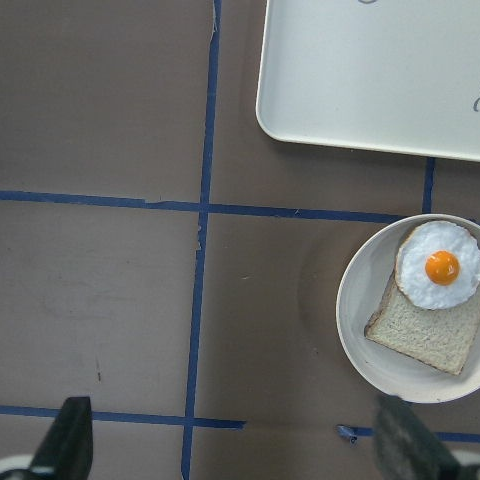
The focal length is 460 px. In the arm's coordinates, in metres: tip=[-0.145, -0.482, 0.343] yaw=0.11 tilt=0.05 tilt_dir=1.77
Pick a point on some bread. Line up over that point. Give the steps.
Bread: at (437, 337)
Spot straight below the gripper: (206, 276)
Gap right in the picture ≈ 0.244 m
Gap up in the picture ≈ -0.065 m
Picture right, in the arm's axes = (cos(yaw), sin(yaw)) = (cos(0.11), sin(0.11)) = (0.994, 0.110)
Picture up, in the arm's axes = (-sin(yaw), cos(yaw)) = (-0.110, 0.994)
Move = gap right * picture right + gap up * picture up = 0.244 * (0.994, 0.110) + (-0.065) * (-0.110, 0.994) = (0.250, -0.038) m
Target = tip + move = (-0.145, -0.482) + (0.250, -0.038) = (0.105, -0.520) m
Length of the move = sqrt(0.250^2 + (-0.038)^2) = 0.253 m
Already lined up (within 0.02 m)? 0.253 >= 0.02, so no
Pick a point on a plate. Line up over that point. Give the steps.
Plate: at (393, 372)
Spot straight below the gripper: (206, 276)
Gap right in the picture ≈ 0.203 m
Gap up in the picture ≈ -0.106 m
Picture right, in the arm's axes = (cos(yaw), sin(yaw)) = (cos(0.11), sin(0.11)) = (0.994, 0.110)
Picture up, in the arm's axes = (-sin(yaw), cos(yaw)) = (-0.110, 0.994)
Move = gap right * picture right + gap up * picture up = 0.203 * (0.994, 0.110) + (-0.106) * (-0.110, 0.994) = (0.213, -0.083) m
Target = tip + move = (-0.145, -0.482) + (0.213, -0.083) = (0.068, -0.565) m
Length of the move = sqrt(0.213^2 + (-0.083)^2) = 0.229 m
Already lined up (within 0.02 m)? 0.229 >= 0.02, so no
